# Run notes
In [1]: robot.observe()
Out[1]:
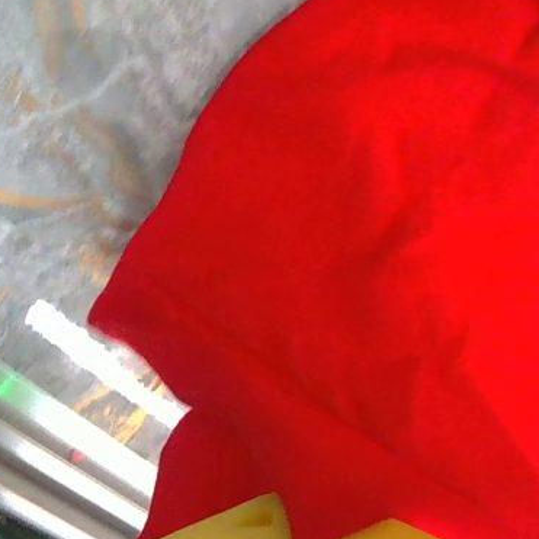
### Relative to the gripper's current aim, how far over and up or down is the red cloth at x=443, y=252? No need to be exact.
Aiming the tool tip at the red cloth at x=443, y=252 without moving forward requires 5 centimetres to the right and 0 centimetres up.

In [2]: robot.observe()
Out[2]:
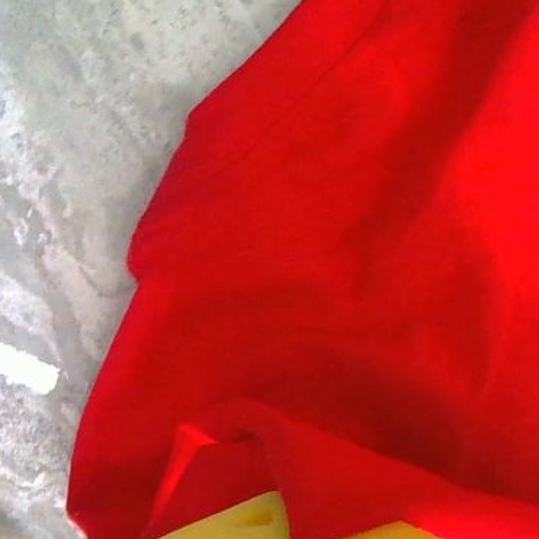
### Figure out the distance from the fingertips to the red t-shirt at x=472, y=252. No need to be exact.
The gap between the jaw tips and the red t-shirt at x=472, y=252 is about 12 centimetres.

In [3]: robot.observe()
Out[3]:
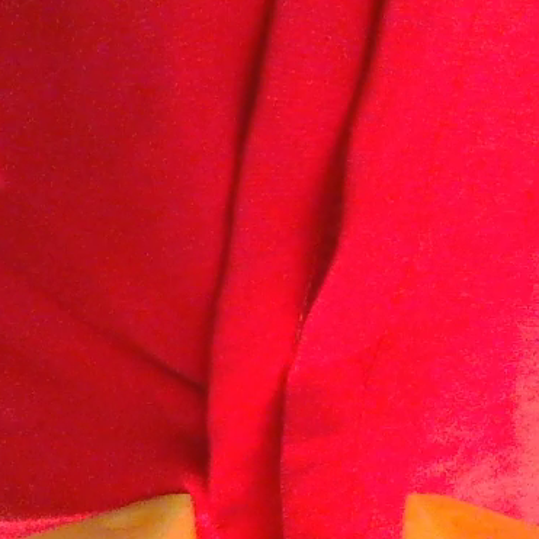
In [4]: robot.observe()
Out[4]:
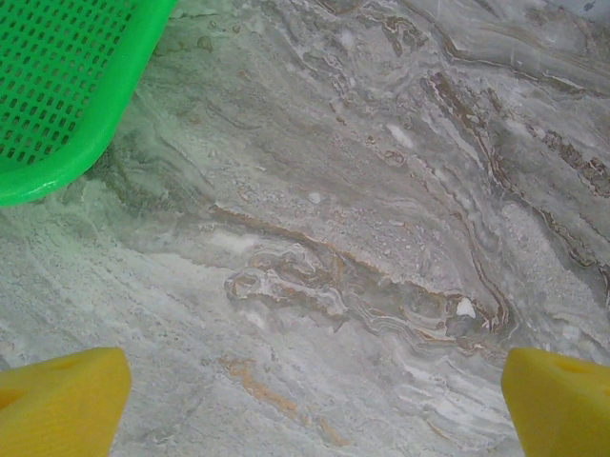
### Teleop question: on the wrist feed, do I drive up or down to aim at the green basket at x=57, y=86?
To point straight at the green basket at x=57, y=86, the robot's hand shifts in its camera picture up.

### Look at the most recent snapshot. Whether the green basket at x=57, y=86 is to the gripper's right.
no

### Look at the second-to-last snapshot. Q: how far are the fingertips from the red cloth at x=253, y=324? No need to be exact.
The distance separating the red cloth at x=253, y=324 from the fingertips is 3 centimetres.

